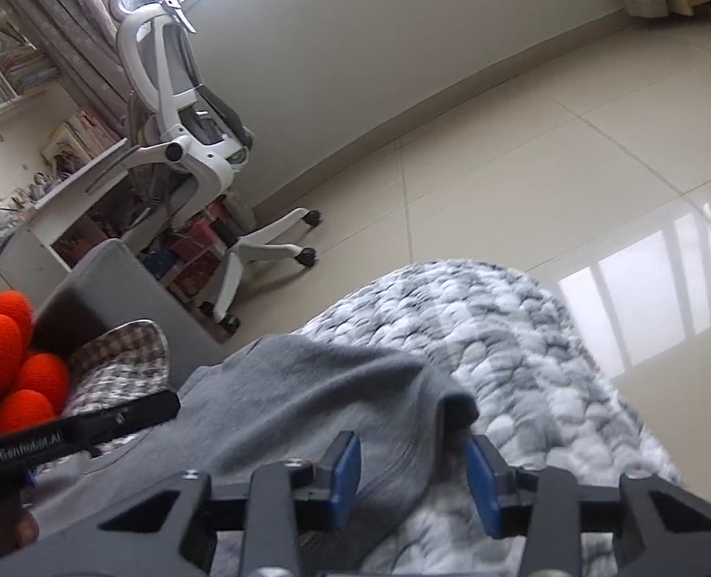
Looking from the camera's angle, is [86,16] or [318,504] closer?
[318,504]

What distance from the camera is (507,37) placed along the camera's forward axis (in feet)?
5.808

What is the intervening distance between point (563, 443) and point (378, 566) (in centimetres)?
8.6

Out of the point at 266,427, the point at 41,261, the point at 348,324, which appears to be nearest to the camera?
the point at 266,427

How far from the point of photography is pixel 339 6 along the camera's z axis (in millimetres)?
1766

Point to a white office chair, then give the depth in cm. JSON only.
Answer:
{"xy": [196, 128], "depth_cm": 133.1}

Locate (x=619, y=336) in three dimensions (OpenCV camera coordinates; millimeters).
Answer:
(395, 68, 638)

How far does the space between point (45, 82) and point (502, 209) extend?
2.014 metres

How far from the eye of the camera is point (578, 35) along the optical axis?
5.565 ft

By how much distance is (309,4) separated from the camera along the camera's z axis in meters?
1.765

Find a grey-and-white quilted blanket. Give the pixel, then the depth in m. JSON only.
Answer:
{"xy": [510, 340], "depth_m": 0.225}

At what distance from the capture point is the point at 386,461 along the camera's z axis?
0.184 meters

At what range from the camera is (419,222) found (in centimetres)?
131.7

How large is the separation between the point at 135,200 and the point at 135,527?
2.096 metres

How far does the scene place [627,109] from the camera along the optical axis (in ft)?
3.685

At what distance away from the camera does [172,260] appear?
1909 mm

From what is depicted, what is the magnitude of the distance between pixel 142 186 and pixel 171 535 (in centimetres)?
154.4

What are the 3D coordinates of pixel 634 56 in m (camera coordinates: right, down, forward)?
(0.970, -0.872, 1.362)

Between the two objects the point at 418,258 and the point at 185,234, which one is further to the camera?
the point at 185,234
